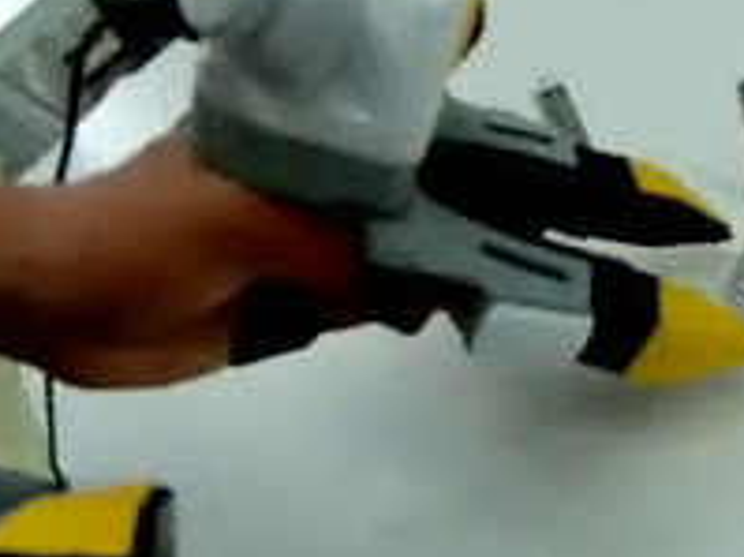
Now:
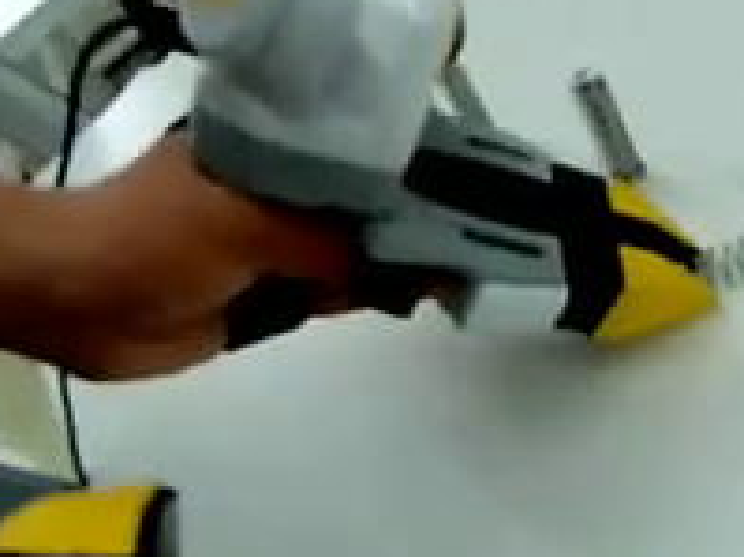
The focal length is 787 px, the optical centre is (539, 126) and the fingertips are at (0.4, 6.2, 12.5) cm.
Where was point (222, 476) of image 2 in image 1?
[218, 479]
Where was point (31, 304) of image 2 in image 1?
[18, 305]
